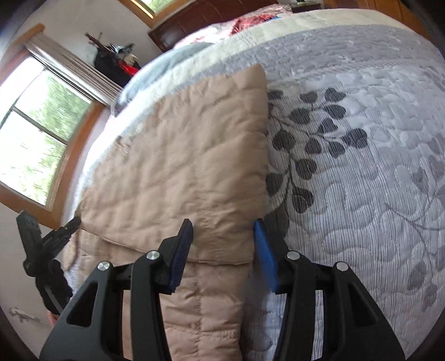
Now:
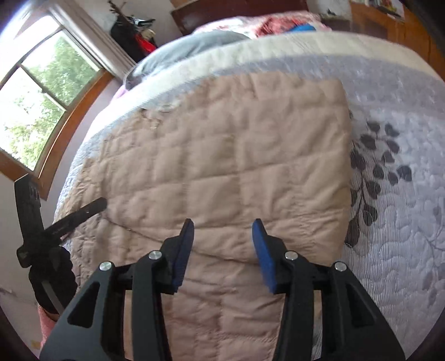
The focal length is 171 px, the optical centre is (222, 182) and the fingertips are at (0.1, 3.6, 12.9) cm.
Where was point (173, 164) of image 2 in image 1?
[129, 182]
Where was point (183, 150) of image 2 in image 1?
[135, 169]
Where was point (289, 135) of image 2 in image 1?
[199, 134]
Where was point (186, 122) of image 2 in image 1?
[143, 143]
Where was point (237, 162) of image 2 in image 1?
[164, 170]
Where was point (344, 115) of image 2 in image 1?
[255, 98]
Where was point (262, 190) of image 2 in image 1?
[175, 190]
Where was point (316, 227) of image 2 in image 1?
[218, 220]
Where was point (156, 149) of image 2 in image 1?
[122, 172]
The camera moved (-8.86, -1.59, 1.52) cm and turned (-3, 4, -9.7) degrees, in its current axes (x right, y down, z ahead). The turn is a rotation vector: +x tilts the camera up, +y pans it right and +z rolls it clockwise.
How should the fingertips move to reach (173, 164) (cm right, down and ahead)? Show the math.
Match in image 1: (129, 182)
Lens distortion: too large to triangulate
Depth by eye ≈ 19.3 cm
Right of the camera ≈ -5.7 cm
Down from the camera ≈ -2.1 cm
Offset = (right, down, depth) − fingertips = (-5.7, -2.1, 19.3) − (0.1, 3.6, 12.9) = (-5.8, -5.7, 6.4) cm
Between the fingers? no
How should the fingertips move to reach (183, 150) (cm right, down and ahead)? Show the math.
Match in image 1: (135, 169)
Lens distortion: too large to triangulate
Depth by eye ≈ 19.5 cm
Right of the camera ≈ -4.6 cm
Down from the camera ≈ -3.8 cm
Offset = (right, down, depth) − fingertips = (-4.6, -3.8, 19.5) − (0.1, 3.6, 12.9) = (-4.7, -7.4, 6.6) cm
Between the fingers? no
